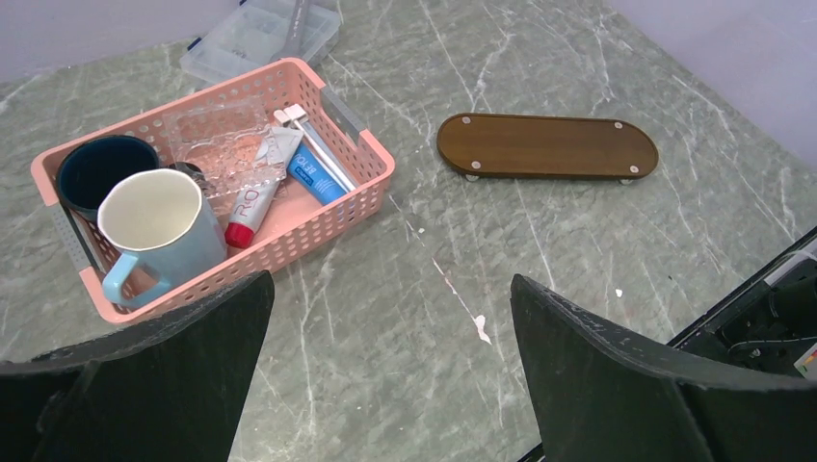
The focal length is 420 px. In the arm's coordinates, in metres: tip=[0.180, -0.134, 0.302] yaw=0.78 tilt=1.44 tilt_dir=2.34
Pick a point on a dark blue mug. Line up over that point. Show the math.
Dark blue mug: pixel (115, 156)
Spot straight below the gripper: (361, 409)
Offset right in the picture ≈ -0.268 m
Offset up in the picture ≈ 0.218 m
Picture right, in the arm's axes = (cos(yaw), sin(yaw)) = (cos(0.78), sin(0.78)) = (0.711, 0.703)
Picture up, in the arm's axes = (-sin(yaw), cos(yaw)) = (-0.703, 0.711)
Move = offset right × picture right + offset up × picture up = -0.268 × (0.711, 0.703) + 0.218 × (-0.703, 0.711) = (-0.344, -0.033) m
Goal = tip + move = (0.180, -0.134) + (-0.344, -0.033) = (-0.164, -0.167) m
Distance to move = √((-0.344)² + (-0.033)²) = 0.346 m
Lined up to begin with (within 0.02 m)? 0.346 ≥ 0.02, so no
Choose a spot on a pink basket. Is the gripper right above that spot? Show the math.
Pink basket: pixel (302, 223)
Spot straight below the gripper: (361, 409)
Offset right in the picture ≈ -0.072 m
Offset up in the picture ≈ 0.155 m
Picture right, in the arm's axes = (cos(yaw), sin(yaw)) = (cos(0.78), sin(0.78)) = (0.711, 0.703)
Picture up, in the arm's axes = (-sin(yaw), cos(yaw)) = (-0.703, 0.711)
Move = offset right × picture right + offset up × picture up = -0.072 × (0.711, 0.703) + 0.155 × (-0.703, 0.711) = (-0.160, 0.060) m
Goal = tip + move = (0.180, -0.134) + (-0.160, 0.060) = (0.020, -0.074) m
Distance to move = √((-0.160)² + 0.060²) = 0.171 m
Lined up (within 0.02 m)? 0.171 ≥ 0.02, so no
